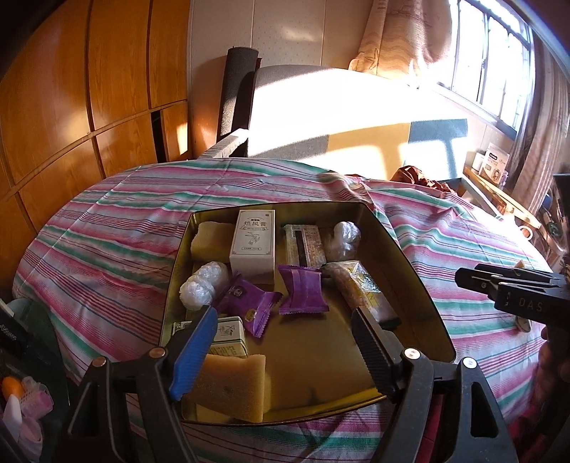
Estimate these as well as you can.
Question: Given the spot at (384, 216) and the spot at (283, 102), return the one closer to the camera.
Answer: The spot at (384, 216)

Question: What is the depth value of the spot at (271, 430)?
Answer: 14.9 cm

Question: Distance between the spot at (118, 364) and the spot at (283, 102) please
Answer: 106.8 cm

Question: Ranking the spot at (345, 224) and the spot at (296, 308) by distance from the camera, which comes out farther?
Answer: The spot at (345, 224)

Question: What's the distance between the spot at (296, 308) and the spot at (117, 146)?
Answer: 97.6 cm

